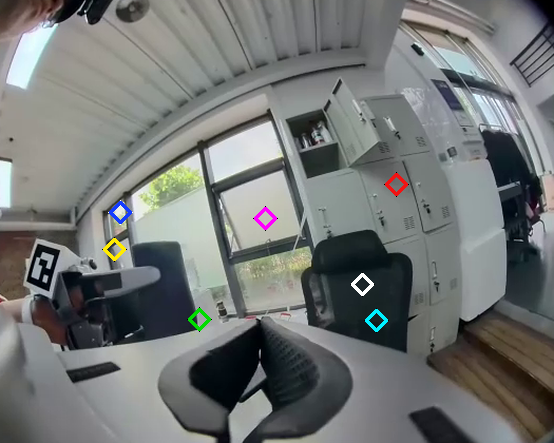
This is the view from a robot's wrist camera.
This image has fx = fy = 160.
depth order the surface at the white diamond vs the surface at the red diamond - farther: the surface at the red diamond
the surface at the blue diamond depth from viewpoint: 2.16m
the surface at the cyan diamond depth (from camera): 0.57m
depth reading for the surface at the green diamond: 1.16m
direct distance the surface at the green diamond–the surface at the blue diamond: 2.64m
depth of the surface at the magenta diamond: 1.76m
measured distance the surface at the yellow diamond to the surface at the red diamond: 4.08m
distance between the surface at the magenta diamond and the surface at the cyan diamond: 1.39m
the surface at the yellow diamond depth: 2.15m
